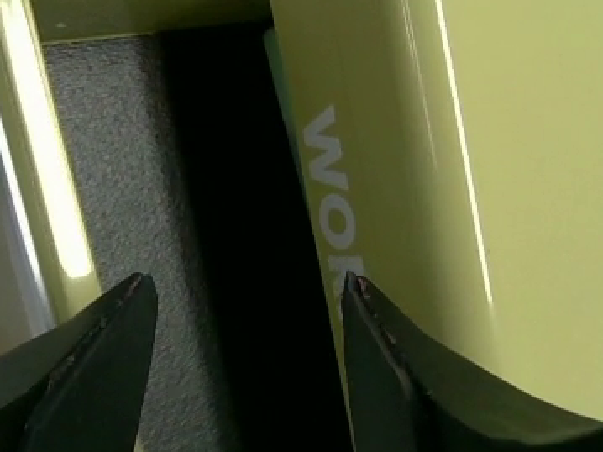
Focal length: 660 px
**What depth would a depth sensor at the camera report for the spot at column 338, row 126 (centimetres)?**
roughly 19.8 cm

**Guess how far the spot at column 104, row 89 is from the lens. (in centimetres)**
roughly 24.3 cm

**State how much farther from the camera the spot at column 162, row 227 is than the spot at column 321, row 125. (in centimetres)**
roughly 5.0 cm

